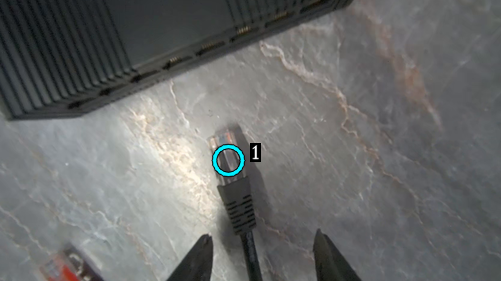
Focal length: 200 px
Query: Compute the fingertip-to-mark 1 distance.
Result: That's about 4.0 centimeters.
